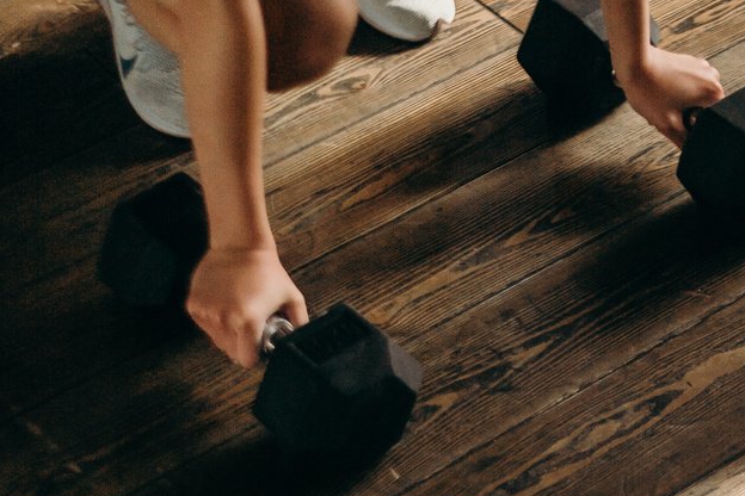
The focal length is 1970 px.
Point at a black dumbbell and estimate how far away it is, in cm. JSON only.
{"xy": [305, 363], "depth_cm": 153.6}
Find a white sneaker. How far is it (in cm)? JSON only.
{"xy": [142, 62], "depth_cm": 182.1}
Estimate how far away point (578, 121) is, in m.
1.867
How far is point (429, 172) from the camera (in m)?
1.832
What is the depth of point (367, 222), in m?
1.797
